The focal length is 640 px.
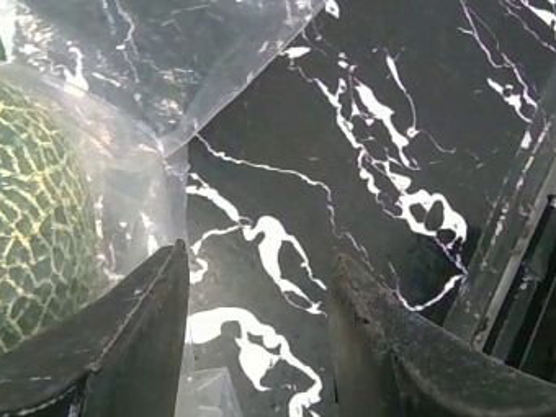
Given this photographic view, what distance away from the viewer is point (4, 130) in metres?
0.126

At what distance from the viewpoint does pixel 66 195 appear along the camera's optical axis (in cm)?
13.5

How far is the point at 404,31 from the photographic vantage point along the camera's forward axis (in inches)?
12.72

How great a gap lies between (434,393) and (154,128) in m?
0.199

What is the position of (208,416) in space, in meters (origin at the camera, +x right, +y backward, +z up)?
(-0.027, -0.246, -0.079)

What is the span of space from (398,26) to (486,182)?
3.64 inches

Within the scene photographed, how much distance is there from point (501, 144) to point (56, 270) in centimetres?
27.8

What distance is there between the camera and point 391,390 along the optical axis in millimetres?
77

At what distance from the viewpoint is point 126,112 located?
0.246 metres

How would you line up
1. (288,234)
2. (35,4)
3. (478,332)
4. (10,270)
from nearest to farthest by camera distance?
(10,270), (35,4), (288,234), (478,332)

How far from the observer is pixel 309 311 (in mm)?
274

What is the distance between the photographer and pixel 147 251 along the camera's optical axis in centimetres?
24.3

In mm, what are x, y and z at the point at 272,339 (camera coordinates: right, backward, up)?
(-2, -264, -53)

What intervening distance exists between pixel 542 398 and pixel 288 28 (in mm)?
243

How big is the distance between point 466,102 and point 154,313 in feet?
0.886

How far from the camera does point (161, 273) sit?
0.126 m

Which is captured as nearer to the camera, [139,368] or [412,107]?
[139,368]

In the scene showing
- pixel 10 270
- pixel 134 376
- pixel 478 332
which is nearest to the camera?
pixel 134 376

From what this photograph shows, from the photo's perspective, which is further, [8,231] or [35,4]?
[35,4]

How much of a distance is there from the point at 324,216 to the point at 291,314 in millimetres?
46

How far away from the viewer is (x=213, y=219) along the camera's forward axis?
0.848 ft

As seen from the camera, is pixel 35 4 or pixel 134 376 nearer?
pixel 134 376

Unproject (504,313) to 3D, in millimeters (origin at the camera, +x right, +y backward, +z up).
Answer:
(114, -326, -52)
